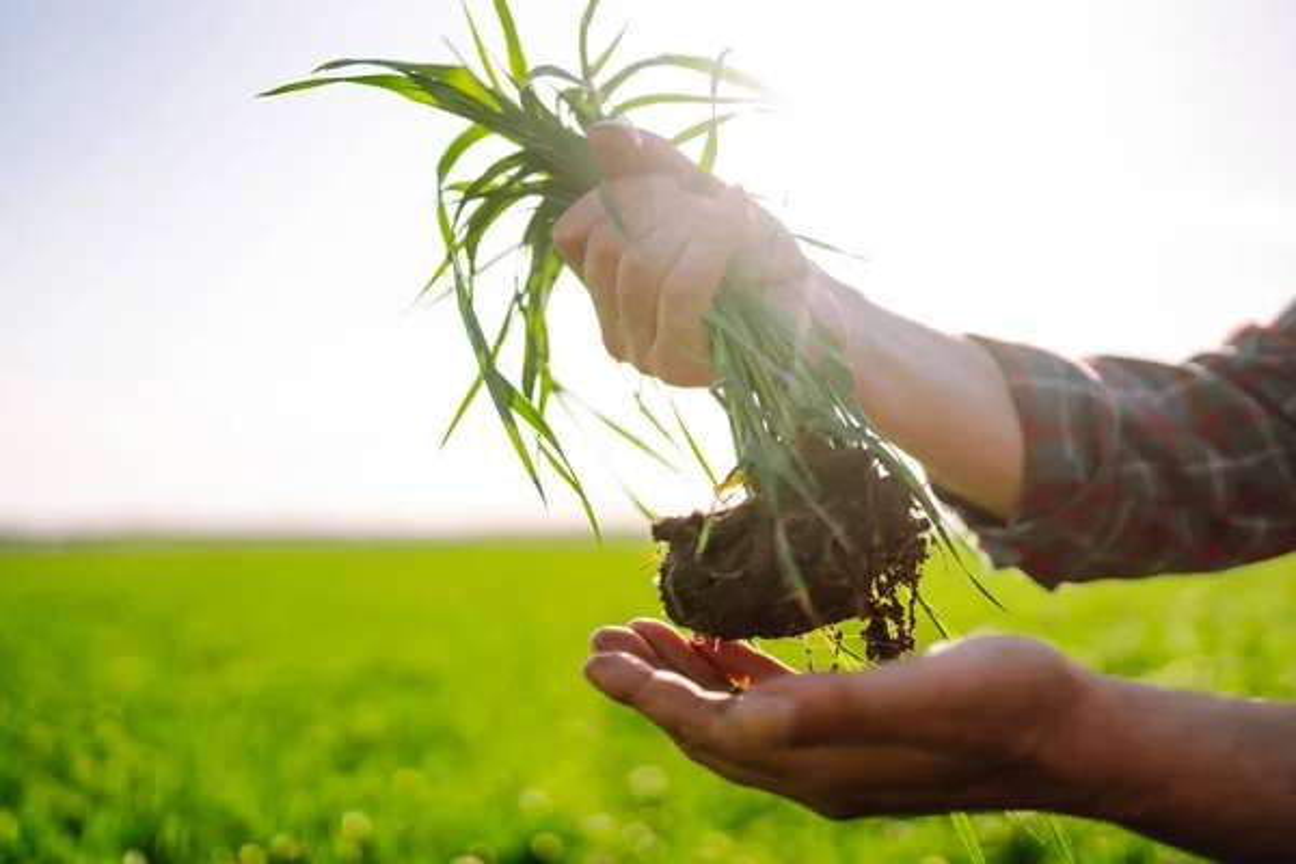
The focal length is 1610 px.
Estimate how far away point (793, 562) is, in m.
0.573
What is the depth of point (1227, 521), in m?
0.654
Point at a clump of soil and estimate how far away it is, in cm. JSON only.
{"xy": [824, 549], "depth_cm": 57.6}
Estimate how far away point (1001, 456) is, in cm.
63.0
